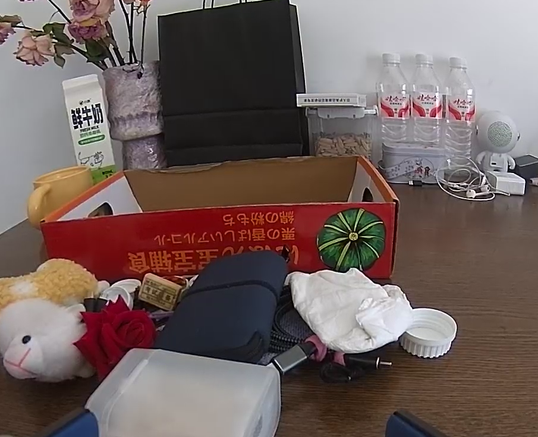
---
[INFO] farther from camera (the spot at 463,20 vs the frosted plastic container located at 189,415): spot at 463,20
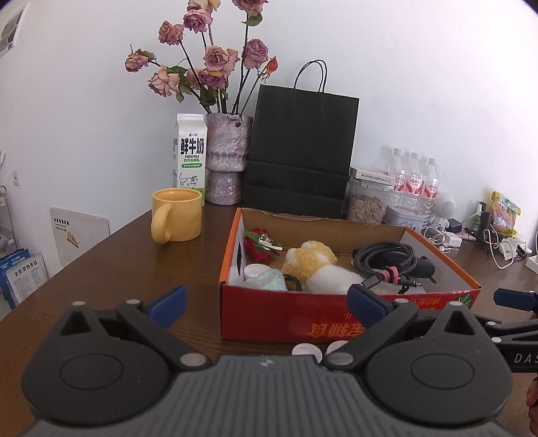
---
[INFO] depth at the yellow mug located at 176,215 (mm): 408
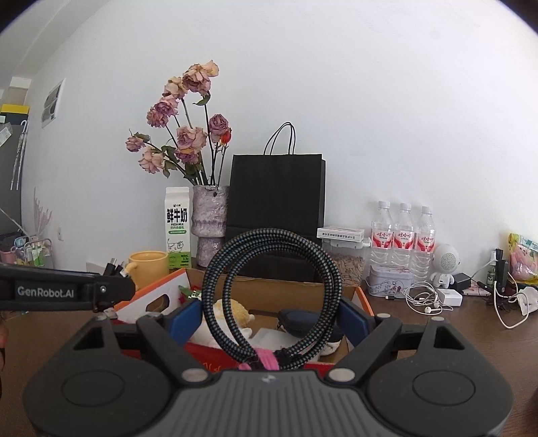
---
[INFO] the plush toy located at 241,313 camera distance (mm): 361
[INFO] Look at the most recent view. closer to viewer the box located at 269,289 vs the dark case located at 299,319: dark case
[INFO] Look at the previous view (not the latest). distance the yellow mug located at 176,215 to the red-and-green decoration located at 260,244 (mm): 153
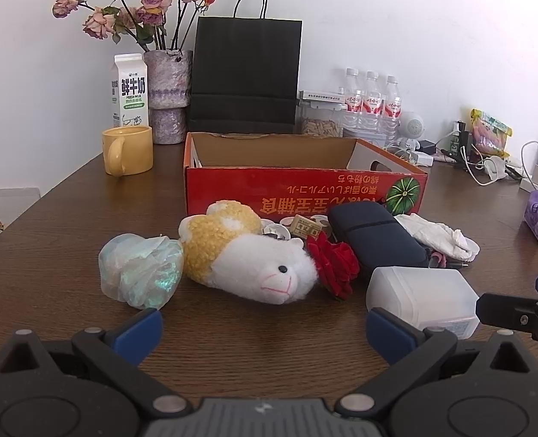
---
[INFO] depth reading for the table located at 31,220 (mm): 359
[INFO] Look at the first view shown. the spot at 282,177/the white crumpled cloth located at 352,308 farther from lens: spot at 282,177
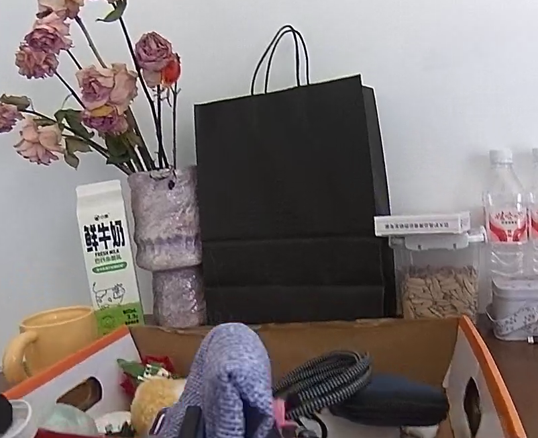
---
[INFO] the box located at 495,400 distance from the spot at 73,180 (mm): 864
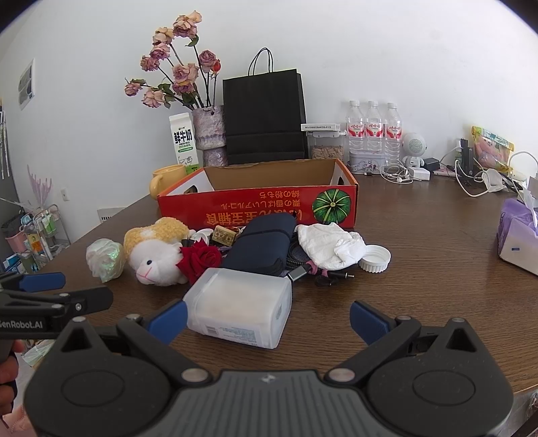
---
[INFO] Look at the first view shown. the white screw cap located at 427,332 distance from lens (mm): 275
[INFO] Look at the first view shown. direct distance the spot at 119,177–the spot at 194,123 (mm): 253
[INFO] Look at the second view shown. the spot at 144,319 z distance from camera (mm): 77
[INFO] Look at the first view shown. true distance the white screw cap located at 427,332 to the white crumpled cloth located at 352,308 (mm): 55
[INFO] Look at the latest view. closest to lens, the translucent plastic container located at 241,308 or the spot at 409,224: translucent plastic container located at 241,308
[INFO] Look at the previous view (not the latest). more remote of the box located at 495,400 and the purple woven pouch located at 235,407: box
